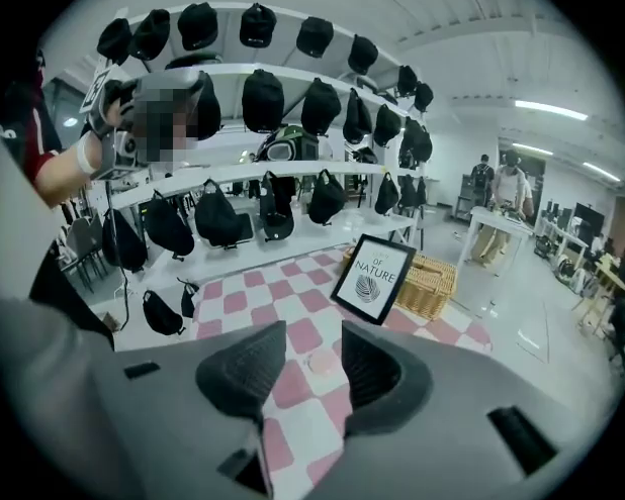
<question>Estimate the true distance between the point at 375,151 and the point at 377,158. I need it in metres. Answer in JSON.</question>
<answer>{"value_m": 0.083}</answer>
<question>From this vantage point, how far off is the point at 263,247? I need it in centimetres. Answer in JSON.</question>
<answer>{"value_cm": 70.3}</answer>
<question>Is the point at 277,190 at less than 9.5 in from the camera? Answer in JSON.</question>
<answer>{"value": false}</answer>
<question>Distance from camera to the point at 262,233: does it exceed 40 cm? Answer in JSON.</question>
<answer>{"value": true}</answer>
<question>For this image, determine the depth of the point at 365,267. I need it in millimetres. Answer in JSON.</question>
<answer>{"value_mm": 379}</answer>
